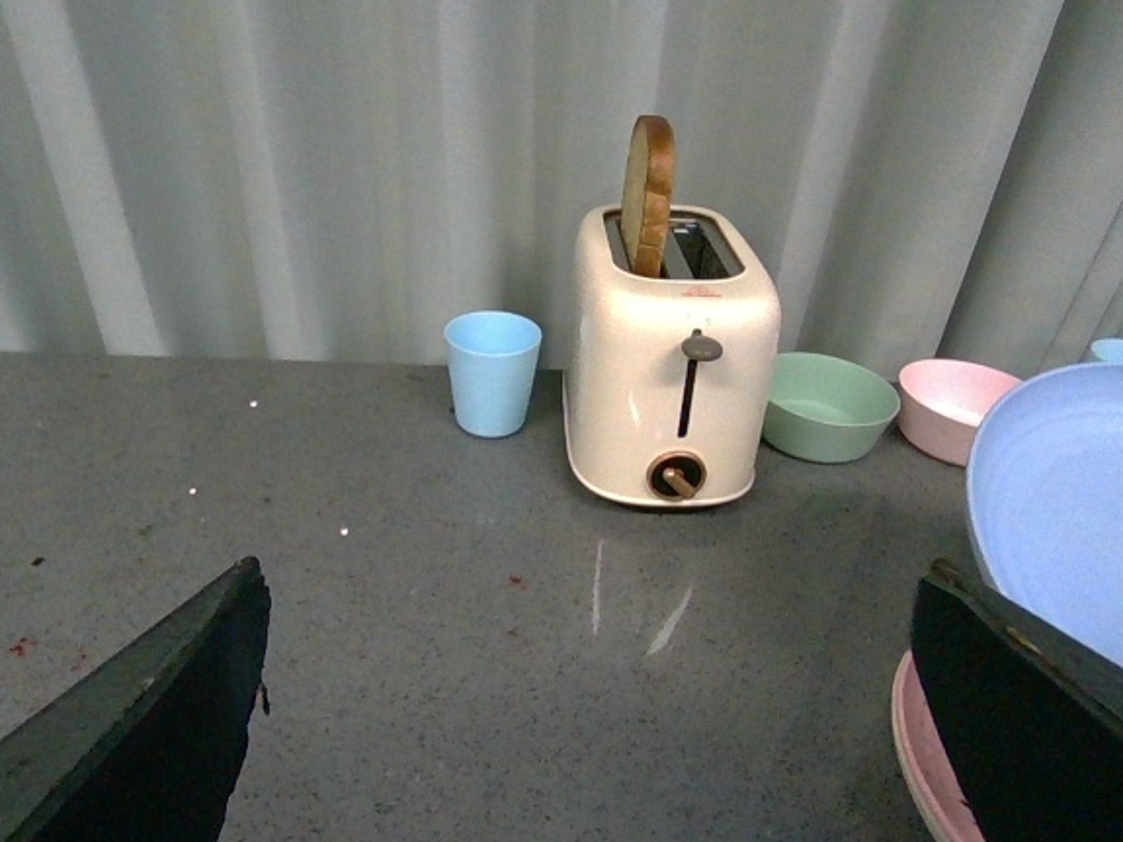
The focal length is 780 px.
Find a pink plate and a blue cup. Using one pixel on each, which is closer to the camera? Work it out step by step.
Pink plate: pixel (944, 811), depth ~ 35.0 cm
Blue cup: pixel (493, 344), depth ~ 65.0 cm
Comparison: 35.0 < 65.0
Answer: pink plate
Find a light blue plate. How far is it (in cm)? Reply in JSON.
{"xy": [1057, 446], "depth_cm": 34.6}
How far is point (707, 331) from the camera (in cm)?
48.1
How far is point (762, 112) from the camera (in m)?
0.641
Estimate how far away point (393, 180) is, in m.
0.671
